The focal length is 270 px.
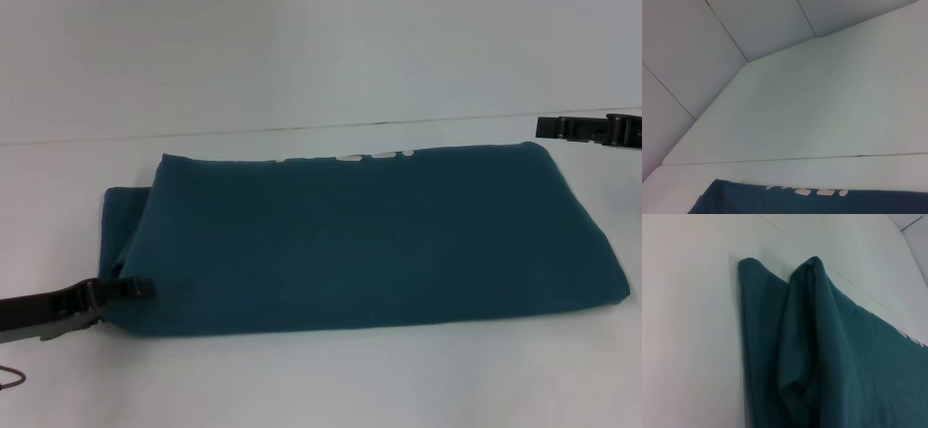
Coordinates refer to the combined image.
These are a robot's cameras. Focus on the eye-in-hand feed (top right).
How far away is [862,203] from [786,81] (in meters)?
0.530

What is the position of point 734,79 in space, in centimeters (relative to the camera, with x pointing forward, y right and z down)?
(117.0, -23.0, -12.5)

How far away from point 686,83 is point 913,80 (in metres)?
0.804

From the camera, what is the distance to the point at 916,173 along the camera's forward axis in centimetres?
37.3

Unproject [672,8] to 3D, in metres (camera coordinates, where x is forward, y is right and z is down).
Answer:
(0.999, -0.421, -0.364)

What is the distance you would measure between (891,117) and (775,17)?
27.25 inches

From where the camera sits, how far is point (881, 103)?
1.721 ft

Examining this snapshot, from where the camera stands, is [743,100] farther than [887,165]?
Yes

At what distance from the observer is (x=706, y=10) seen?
110.4 cm

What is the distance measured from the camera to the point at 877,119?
0.497 m

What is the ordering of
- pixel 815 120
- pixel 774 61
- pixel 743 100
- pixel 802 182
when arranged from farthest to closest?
pixel 774 61 → pixel 743 100 → pixel 815 120 → pixel 802 182

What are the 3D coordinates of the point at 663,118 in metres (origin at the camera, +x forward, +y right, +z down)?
(0.960, -0.437, 0.038)

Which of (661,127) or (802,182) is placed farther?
(661,127)

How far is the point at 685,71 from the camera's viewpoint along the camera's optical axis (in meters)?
1.030

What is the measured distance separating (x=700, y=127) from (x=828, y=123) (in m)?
0.546

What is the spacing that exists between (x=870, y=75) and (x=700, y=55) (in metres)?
0.718

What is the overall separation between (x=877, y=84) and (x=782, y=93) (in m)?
0.296

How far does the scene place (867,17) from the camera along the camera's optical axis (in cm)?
88.2

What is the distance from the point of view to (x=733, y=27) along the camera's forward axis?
3.749 feet

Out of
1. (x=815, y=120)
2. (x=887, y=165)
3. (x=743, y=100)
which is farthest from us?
(x=743, y=100)

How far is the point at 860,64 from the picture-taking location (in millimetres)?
684

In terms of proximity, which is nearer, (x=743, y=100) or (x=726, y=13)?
(x=743, y=100)

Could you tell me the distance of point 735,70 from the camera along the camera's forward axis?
3.940 ft
